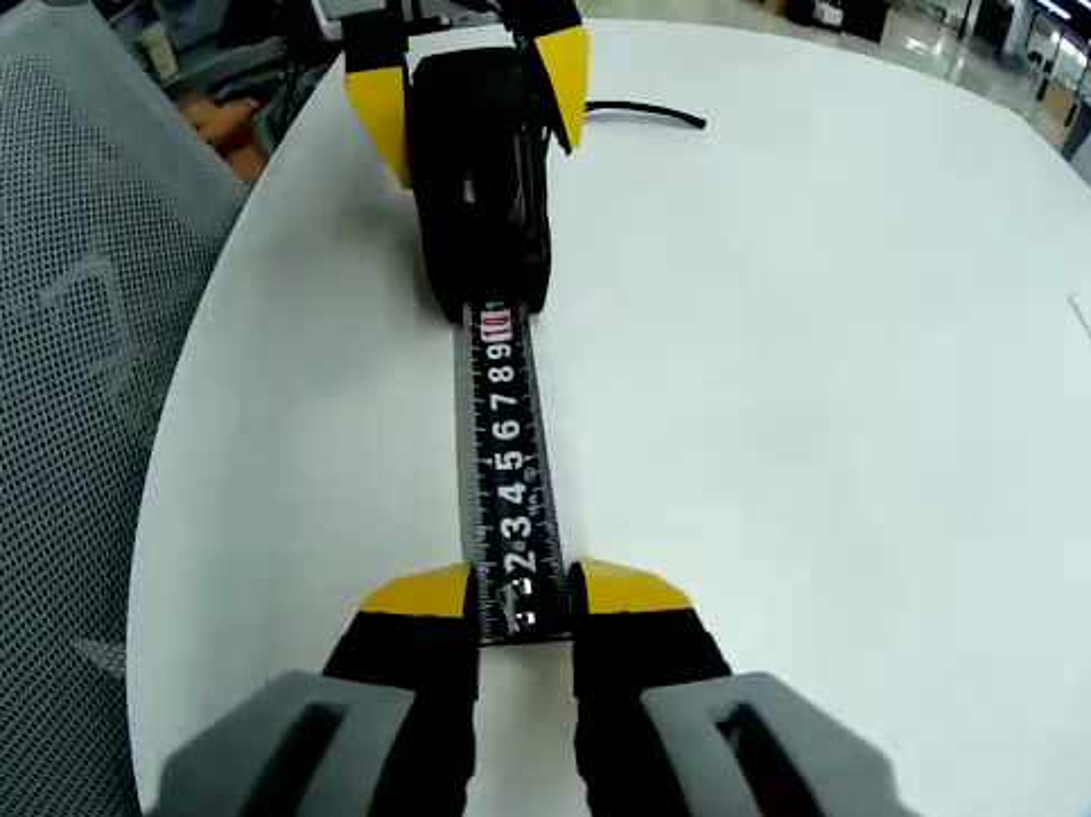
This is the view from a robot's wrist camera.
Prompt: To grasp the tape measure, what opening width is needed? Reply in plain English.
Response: That'd be about 21 mm.

